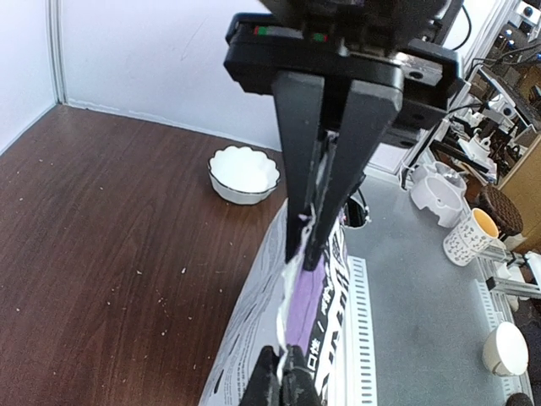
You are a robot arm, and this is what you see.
Question: Does point <135, 269> lie farther from the camera than point <497, 242>?
Answer: no

Question: Does point <376, 357> lie farther from the camera than point <404, 231>?
Answer: no

Question: Does point <413, 354> lie farther from the camera than point <286, 389>?
Answer: yes

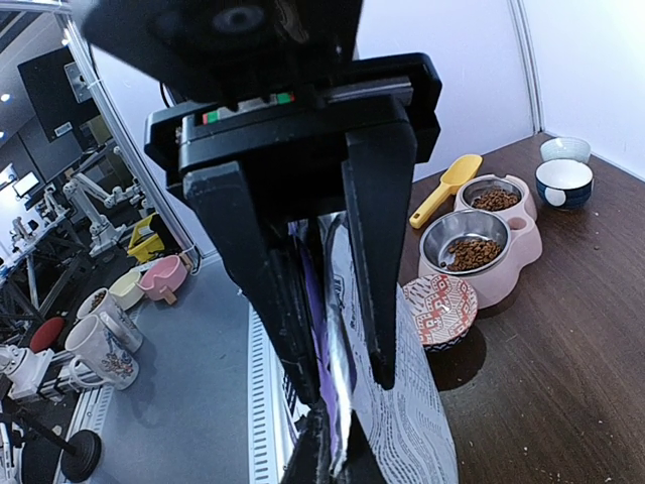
Question: Does point <170, 261> lie farther from the camera than point <590, 430>?
Answer: yes

Question: Does point <457, 78> lie farther from the camera than point <191, 440>?
Answer: yes

Question: Does point <170, 404> lie farther from the camera than point <170, 249>?
Answer: no

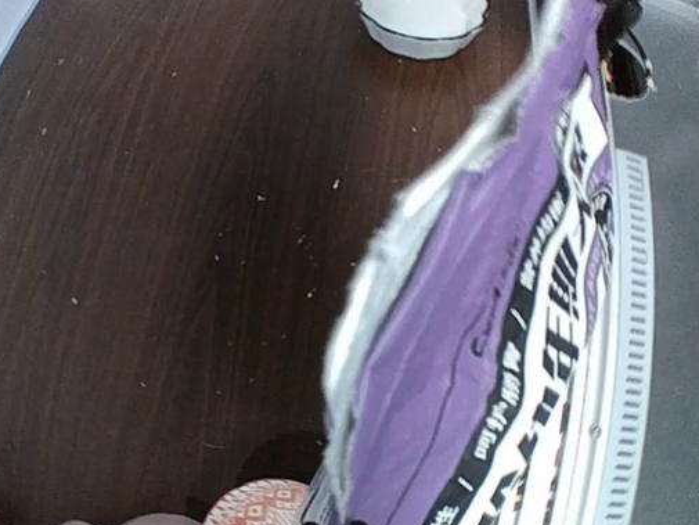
Question: Does point <271, 222> lie farther from the camera than point <111, 74>?
Answer: no

Question: Does point <31, 87> lie farther from the camera than point <13, 431>?
Answer: yes

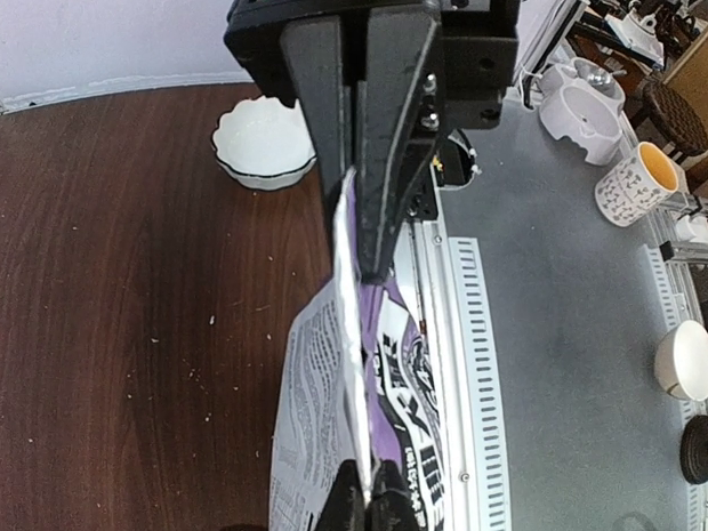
Question: Does point <342, 501> lie farther from the camera than point <386, 209>?
Answer: no

Question: Does point <479, 468> lie farther from the camera than point <434, 107>?
Answer: yes

